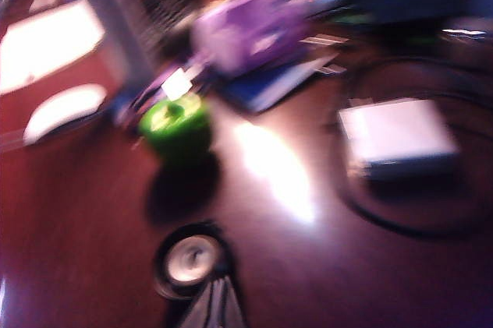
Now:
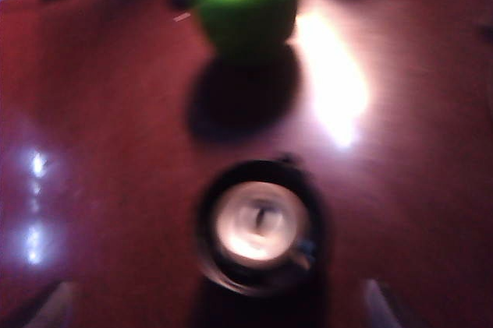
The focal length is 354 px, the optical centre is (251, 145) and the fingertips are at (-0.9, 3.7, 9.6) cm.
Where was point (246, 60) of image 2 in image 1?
[183, 165]
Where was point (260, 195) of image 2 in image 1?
[192, 244]
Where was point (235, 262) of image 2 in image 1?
[181, 285]
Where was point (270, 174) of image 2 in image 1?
[197, 231]
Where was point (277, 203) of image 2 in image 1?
[203, 247]
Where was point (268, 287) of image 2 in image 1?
[201, 293]
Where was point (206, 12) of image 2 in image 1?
[153, 141]
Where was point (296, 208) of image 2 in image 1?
[214, 247]
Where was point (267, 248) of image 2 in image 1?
[199, 272]
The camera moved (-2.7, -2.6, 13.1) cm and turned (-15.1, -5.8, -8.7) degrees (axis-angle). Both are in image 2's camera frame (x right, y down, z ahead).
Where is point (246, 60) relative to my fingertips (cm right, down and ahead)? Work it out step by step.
Same point in image 1: (183, 165)
Lens distortion: small
Without the rotation = (183, 165) rotated by (15.1, 5.8, 8.7) degrees = (223, 63)
Parallax in x = 223 - 246 = -23 px
Pixels from centre = 223 - 251 = -28 px
Depth = (focal length * move right - pixels from centre * move ahead) / parallax = (354 * (-2.7) - (-28) * 13.1) / (-23) = (-955.8 - (-366.8)) / (-23) = -589 / (-23) = 25.6 cm
Right of the camera = (x - centre x) * depth / focal length = (246 - 251) * 25.6 / 354 = -0.4 cm
Down from the camera = (y - centre y) * depth / focal length = (60 - 145) * 25.6 / 354 = -6.1 cm
From the fingertips = (right, down, depth) - fingertips = (-0.4, -6.1, 25.6) - (-0.9, 3.7, 9.6) = (0.5, -9.8, 16.0) cm
Would closing now pinch that exact spot? no
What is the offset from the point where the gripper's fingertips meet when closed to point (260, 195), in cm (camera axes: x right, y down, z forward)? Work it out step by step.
Same point in image 1: (192, 244)
Lens distortion: small
Without the rotation = (192, 244) rotated by (15.1, 5.8, 8.7) degrees = (223, 141)
Parallax in y = 141 - 195 = -54 px
Pixels from centre = 141 - 145 = -4 px
Depth = (focal length * move down - pixels from centre * move ahead) / parallax = (354 * (-2.6) - (-4) * 13.1) / (-54) = (-920.4 - (-52.4)) / (-54) = -868 / (-54) = 16.1 cm
Right of the camera = (x - centre x) * depth / focal length = (260 - 251) * 16.1 / 354 = 0.4 cm
Down from the camera = (y - centre y) * depth / focal length = (195 - 145) * 16.1 / 354 = 2.3 cm
From the fingertips = (right, down, depth) - fingertips = (0.4, 2.3, 16.1) - (-0.9, 3.7, 9.6) = (1.3, -1.4, 6.5) cm
Would closing now pinch that exact spot? no
